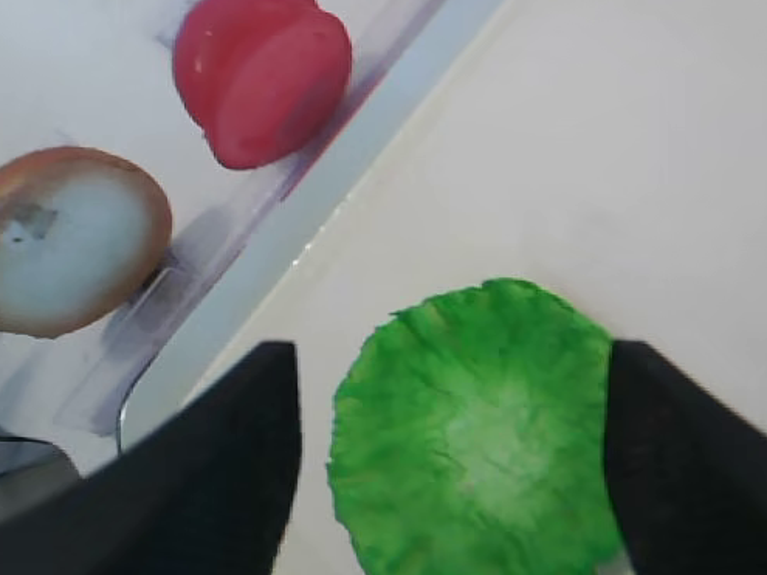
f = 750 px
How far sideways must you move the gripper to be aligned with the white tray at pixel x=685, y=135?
Roughly 96 mm to the right for the white tray at pixel x=685, y=135.
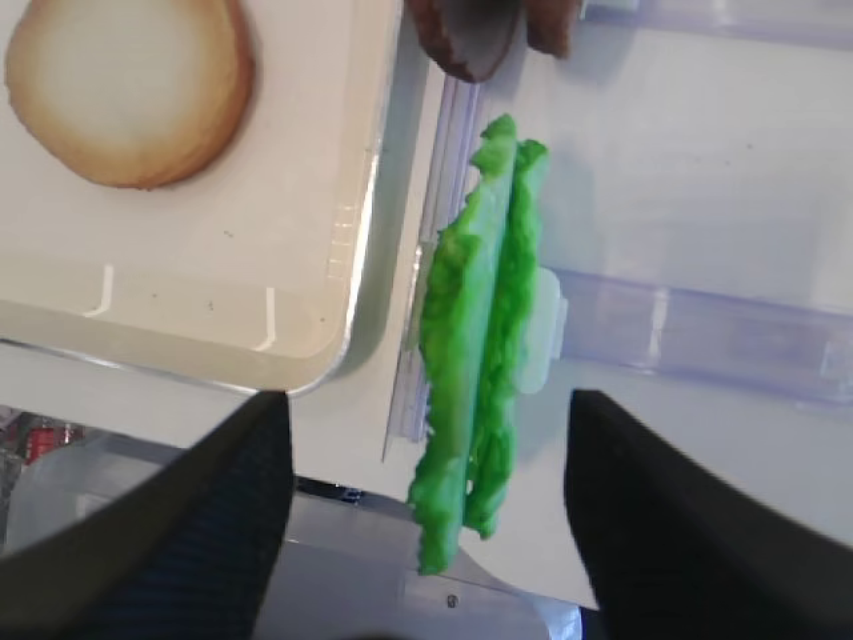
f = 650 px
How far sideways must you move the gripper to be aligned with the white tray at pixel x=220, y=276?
Roughly 86 mm to the left for the white tray at pixel x=220, y=276.
